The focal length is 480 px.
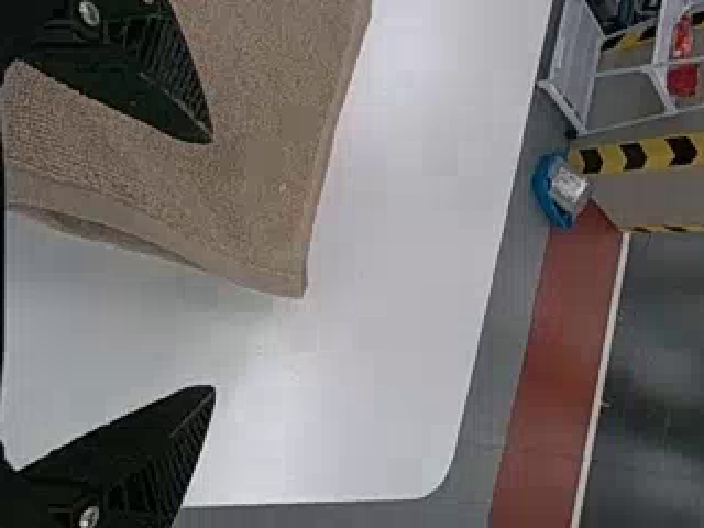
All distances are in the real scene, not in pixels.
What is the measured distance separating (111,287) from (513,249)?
1.86 metres

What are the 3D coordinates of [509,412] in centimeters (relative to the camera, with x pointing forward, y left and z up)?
(196.0, -66.5, -62.9)

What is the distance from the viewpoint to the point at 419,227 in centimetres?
38.3

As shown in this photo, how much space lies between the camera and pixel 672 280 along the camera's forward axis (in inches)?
132.13

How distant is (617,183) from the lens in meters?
2.17

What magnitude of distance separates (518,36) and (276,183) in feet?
1.07

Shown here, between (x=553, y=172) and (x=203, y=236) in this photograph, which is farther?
(x=553, y=172)

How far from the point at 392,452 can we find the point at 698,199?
7.657 feet

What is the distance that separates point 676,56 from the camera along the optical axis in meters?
1.70

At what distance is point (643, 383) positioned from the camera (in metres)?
3.02

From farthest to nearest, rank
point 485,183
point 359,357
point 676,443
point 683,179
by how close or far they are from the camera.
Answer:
point 676,443
point 683,179
point 485,183
point 359,357

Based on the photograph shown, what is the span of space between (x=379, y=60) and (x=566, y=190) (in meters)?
1.85

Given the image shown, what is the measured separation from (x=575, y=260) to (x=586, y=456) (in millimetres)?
1093

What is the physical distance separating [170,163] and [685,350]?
4483mm

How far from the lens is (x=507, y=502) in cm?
197.9

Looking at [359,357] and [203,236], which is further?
[359,357]

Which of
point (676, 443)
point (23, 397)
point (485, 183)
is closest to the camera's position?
point (23, 397)

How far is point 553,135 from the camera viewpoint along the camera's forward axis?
2072 millimetres

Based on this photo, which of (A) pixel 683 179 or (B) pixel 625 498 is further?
(B) pixel 625 498

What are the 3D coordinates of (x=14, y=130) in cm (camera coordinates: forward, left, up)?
(19.4, 12.7, 5.1)

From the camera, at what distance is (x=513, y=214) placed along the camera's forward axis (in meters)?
1.92

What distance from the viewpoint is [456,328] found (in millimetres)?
418

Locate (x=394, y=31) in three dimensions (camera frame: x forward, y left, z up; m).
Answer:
(0.358, -0.033, 0.176)
